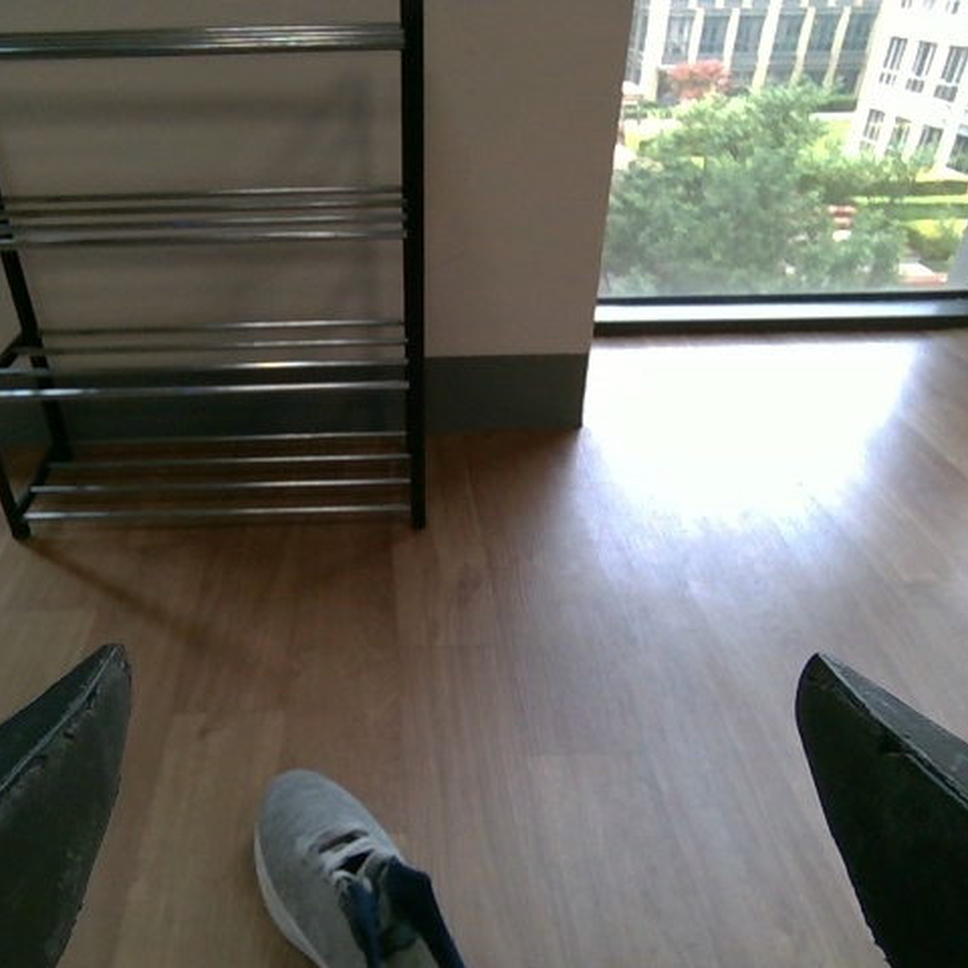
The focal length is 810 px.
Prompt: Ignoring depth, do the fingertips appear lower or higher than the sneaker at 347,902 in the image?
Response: In the image, the fingertips appear higher than the sneaker at 347,902.

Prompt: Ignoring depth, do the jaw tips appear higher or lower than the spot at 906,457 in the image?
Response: The jaw tips are lower in the image.

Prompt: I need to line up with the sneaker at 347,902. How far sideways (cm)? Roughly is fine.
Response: Estimate: 4 centimeters to the left.

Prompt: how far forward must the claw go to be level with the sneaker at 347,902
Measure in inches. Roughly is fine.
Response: About 8 inches, forward only.

